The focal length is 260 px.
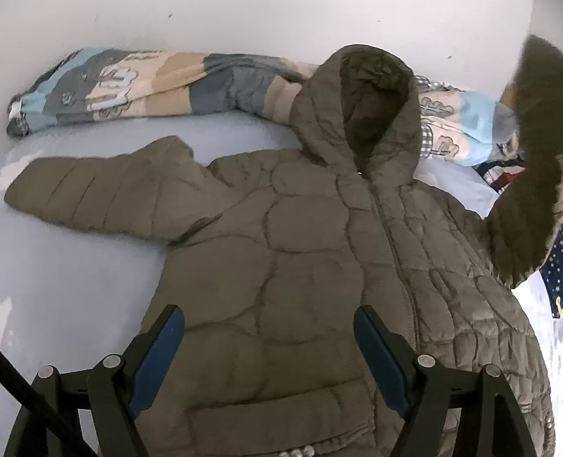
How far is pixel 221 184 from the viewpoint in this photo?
12.26 inches

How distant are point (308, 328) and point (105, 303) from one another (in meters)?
0.203

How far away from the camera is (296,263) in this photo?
24.7 cm

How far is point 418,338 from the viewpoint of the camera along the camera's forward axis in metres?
0.208

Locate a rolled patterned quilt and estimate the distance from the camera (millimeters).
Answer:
[146, 85], 467 millimeters

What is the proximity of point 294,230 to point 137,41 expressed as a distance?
3.483ft

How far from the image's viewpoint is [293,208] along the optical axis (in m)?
0.309

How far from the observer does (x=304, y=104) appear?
396mm

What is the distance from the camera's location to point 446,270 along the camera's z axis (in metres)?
0.282

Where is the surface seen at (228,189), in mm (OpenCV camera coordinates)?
(-65, -48, 308)

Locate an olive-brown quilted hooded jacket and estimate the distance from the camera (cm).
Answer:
[313, 252], 26.0 cm

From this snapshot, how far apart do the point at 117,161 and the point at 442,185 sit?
674 millimetres

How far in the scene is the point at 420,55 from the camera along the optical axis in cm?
76.5

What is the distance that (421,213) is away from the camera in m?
0.371

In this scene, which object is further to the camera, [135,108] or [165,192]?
[135,108]

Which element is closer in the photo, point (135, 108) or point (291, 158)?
point (291, 158)

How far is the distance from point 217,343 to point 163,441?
0.300ft

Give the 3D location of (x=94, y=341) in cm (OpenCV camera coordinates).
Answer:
(-17.8, 10.7, 17.9)

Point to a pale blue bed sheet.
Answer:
(42, 286)

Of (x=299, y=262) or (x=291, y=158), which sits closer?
(x=299, y=262)
